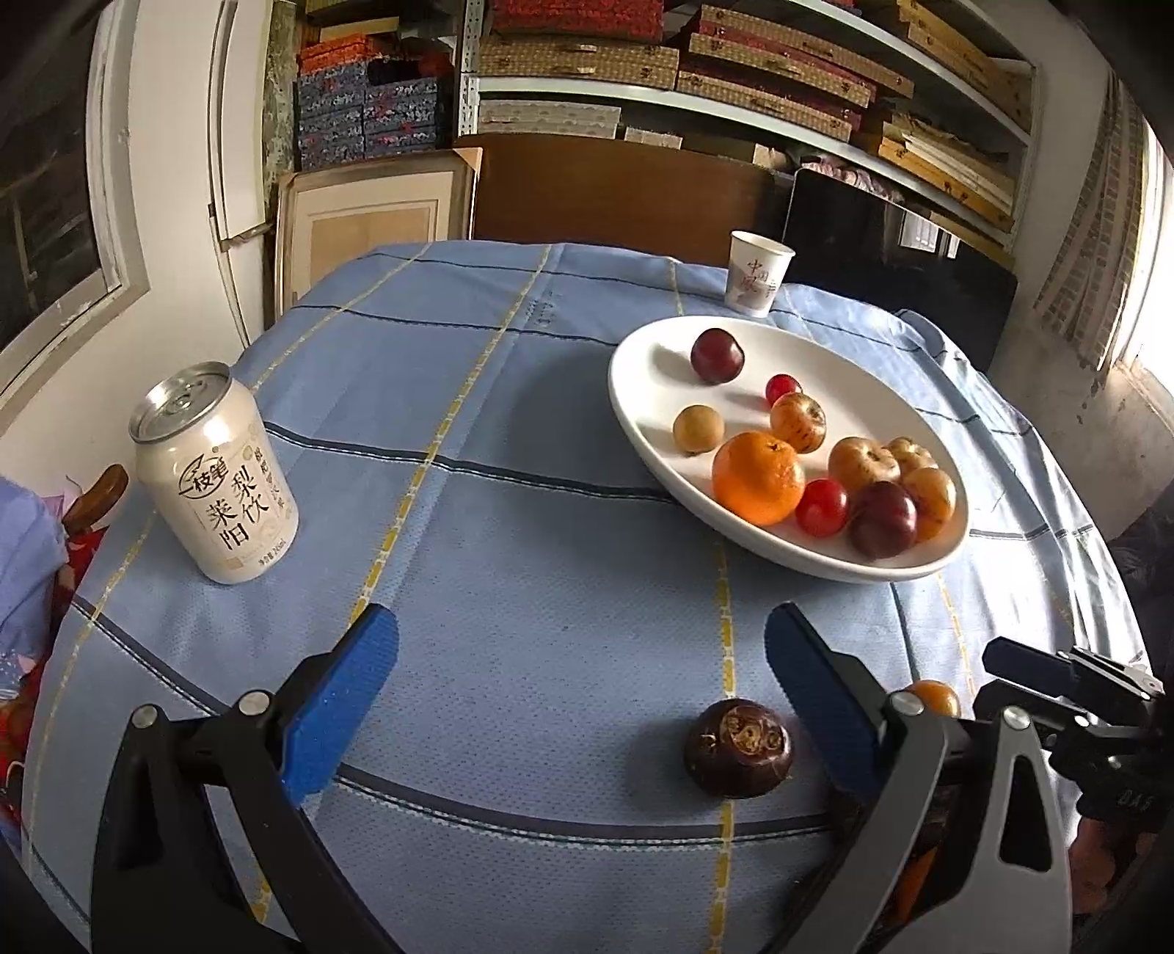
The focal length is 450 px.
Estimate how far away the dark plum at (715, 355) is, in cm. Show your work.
True size: about 4.0 cm
Edge pixels: (698, 335), (734, 379)
Size in pixels = sqrt((734 - 698)^2 + (379 - 335)^2) = 57 px
Distance = focal length * true size / size in pixels = 450 * 4.0 / 57 = 31.6 cm
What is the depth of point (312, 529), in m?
0.199
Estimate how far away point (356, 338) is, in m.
0.327
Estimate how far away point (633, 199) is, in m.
1.067
